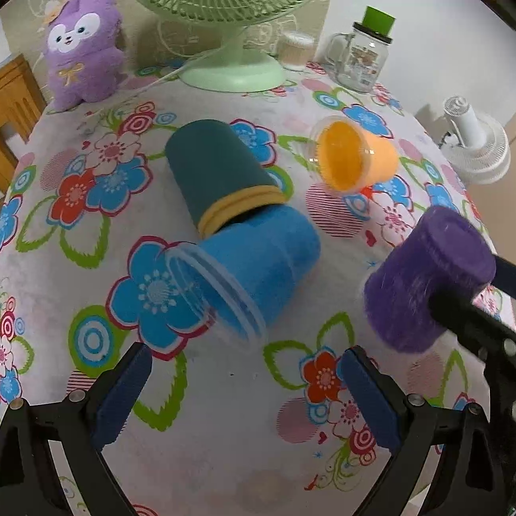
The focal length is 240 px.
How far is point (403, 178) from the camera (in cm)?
24.8
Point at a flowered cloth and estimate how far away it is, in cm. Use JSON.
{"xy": [228, 430], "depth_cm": 15.0}
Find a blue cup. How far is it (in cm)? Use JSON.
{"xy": [239, 278], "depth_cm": 11.3}
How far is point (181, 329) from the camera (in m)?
0.17
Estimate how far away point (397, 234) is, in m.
0.22
